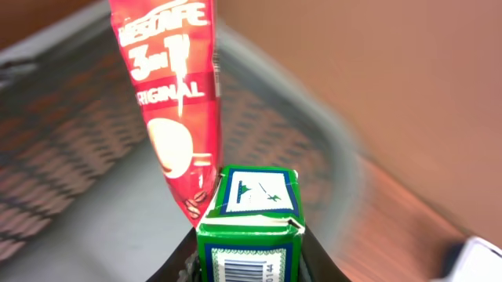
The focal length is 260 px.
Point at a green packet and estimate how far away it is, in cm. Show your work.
Pixel: (252, 225)
Edge pixels: (199, 223), (304, 223)
Size in the image = 304 − 199 = 105 px
Real size ≈ 2.9 cm
Depth = focal length × real size / size in the image = 260 × 2.9 / 105 = 7.2 cm
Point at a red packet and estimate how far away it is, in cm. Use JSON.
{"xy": [162, 27], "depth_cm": 7.1}
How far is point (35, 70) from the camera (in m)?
0.21
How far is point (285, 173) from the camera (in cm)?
9.1
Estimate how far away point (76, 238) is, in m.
0.36
